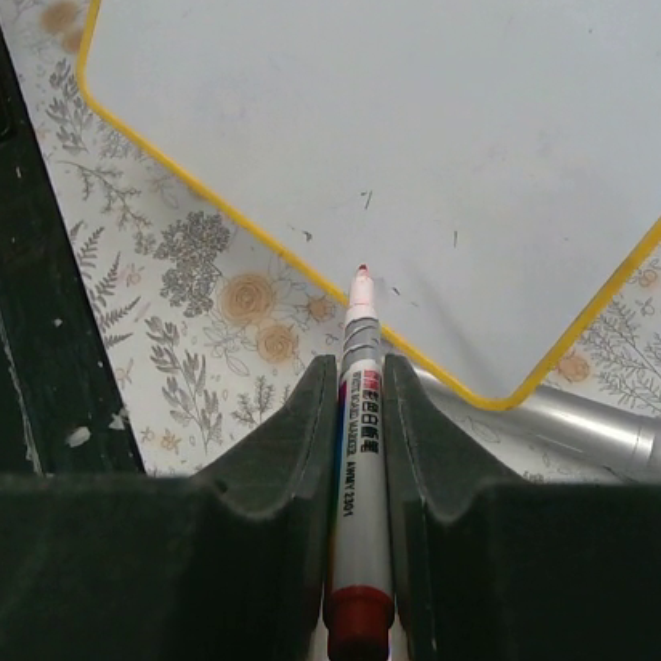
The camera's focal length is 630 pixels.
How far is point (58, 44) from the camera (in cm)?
57.3
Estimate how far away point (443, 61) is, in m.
0.261
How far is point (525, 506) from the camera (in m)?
0.034
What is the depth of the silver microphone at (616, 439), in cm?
36.3
